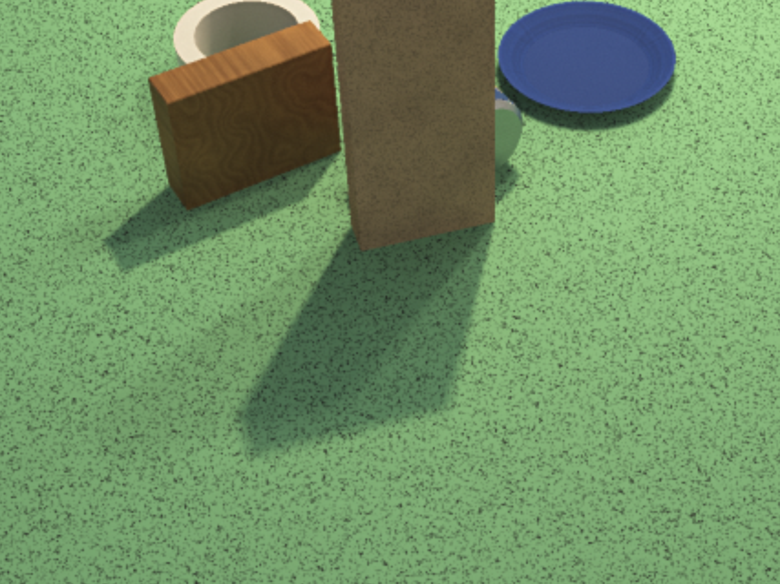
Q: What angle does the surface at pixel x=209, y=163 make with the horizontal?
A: 90°
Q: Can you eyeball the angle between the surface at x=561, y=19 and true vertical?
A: 60°
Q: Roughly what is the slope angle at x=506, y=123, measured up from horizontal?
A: 90°
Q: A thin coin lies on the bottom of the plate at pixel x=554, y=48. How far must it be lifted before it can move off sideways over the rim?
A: 0.010m
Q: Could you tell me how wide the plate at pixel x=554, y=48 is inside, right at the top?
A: 0.127m
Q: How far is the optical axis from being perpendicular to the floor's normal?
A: 46°
